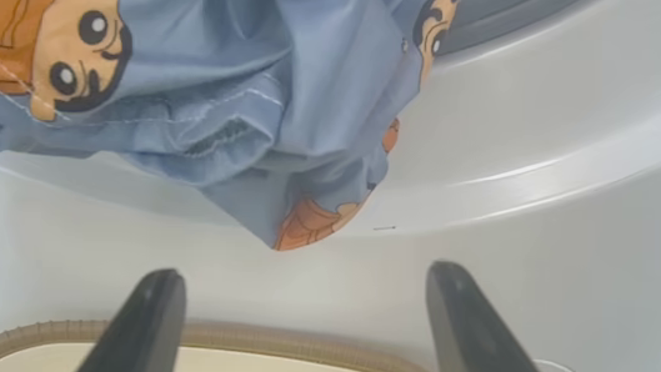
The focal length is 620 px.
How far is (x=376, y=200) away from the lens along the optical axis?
0.274m

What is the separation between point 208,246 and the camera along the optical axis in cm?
30.1

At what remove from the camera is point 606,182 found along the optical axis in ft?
0.805

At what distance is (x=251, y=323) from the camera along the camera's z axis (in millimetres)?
341

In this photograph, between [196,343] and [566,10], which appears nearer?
[566,10]

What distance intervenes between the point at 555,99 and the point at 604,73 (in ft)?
0.063

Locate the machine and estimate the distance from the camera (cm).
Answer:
(273, 287), 31.6 cm

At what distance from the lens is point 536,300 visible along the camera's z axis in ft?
0.952

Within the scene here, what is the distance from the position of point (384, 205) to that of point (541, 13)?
0.338 ft

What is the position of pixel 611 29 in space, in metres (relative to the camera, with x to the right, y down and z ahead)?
(0.098, -0.055, 0.213)

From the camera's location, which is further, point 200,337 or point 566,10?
point 200,337

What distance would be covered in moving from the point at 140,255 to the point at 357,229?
0.115 meters

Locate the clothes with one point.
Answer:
(300, 190)

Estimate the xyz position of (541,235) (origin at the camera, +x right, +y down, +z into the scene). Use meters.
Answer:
(0.092, 0.022, 0.267)

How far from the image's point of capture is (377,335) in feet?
1.077

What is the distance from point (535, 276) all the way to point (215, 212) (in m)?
0.149

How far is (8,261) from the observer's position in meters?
0.325

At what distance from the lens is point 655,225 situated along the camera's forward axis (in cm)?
24.9
